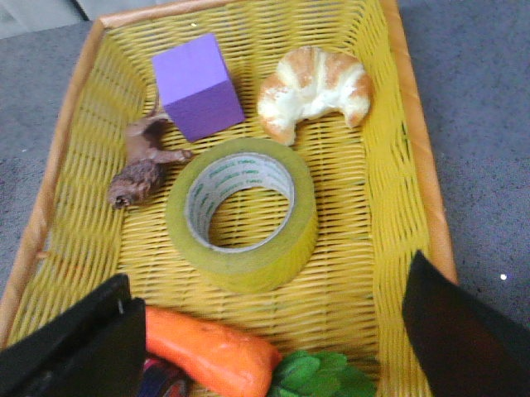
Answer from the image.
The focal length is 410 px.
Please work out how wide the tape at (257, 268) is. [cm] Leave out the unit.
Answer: 10.8
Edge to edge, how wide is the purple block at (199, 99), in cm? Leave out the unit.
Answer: 6.0
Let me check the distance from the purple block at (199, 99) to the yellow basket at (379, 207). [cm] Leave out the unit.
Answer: 17.0
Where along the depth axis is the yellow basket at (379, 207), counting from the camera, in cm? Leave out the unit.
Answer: 30.7
